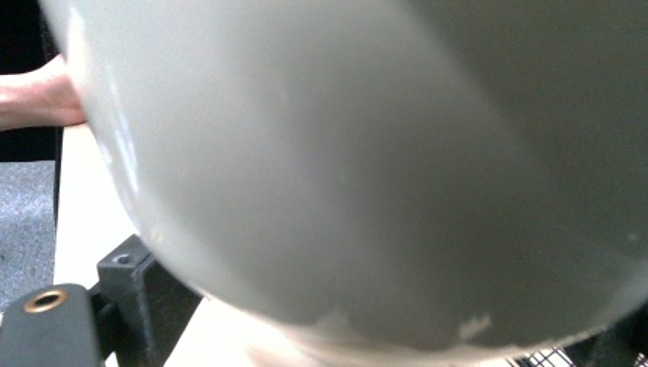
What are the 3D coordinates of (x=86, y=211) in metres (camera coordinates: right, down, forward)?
(-0.179, 0.022, 0.250)

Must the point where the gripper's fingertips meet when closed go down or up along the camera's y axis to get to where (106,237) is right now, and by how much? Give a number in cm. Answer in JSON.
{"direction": "down", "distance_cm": 3.2}

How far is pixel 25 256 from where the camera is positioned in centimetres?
98.6

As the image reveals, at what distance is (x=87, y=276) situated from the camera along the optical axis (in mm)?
204

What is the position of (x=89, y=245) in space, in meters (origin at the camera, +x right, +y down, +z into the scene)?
(-0.159, 0.042, 0.224)

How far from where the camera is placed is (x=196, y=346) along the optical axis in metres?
0.176

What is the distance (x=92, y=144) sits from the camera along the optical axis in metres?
0.324

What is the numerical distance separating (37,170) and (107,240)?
4.803 ft

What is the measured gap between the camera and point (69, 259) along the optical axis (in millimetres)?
213

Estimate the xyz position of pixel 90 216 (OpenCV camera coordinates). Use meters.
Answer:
(-0.173, 0.025, 0.246)

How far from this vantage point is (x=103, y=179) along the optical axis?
0.282m

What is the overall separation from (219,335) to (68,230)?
0.143m

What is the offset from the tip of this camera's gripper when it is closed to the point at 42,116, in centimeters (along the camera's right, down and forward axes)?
(-28.7, -7.2, 21.4)

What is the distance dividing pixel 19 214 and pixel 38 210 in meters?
0.052

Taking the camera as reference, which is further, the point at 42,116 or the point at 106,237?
the point at 42,116

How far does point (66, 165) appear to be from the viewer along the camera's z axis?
29.4 centimetres

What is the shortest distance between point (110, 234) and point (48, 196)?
4.209 feet

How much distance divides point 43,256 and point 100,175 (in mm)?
984

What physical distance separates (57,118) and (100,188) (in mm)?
127

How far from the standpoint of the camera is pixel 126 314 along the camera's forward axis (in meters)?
0.068

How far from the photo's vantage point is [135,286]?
67 millimetres
